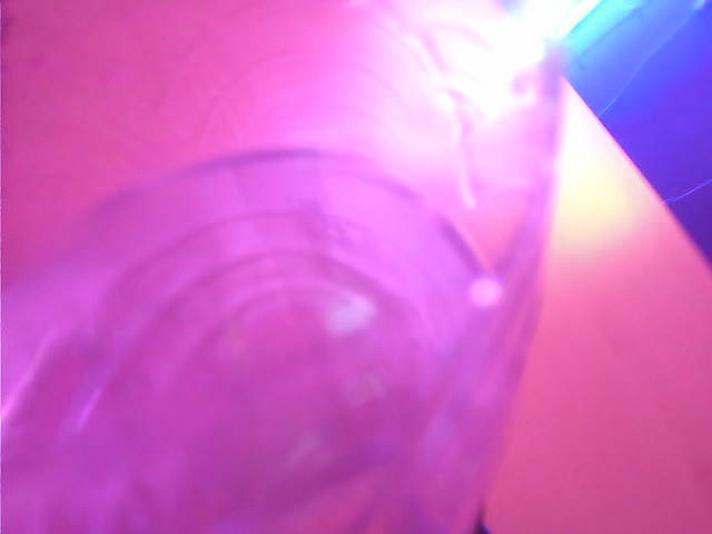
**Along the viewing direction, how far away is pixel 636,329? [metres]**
It's roughly 0.361 metres from the lens.

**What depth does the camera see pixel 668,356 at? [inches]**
I'd estimate 14.4 inches.

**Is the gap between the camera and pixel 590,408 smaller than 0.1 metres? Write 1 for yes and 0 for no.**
0

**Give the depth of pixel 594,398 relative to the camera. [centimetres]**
Depth: 30.6 centimetres.

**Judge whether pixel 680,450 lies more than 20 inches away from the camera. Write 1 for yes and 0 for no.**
0

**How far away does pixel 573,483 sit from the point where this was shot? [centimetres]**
26.8 centimetres or so.

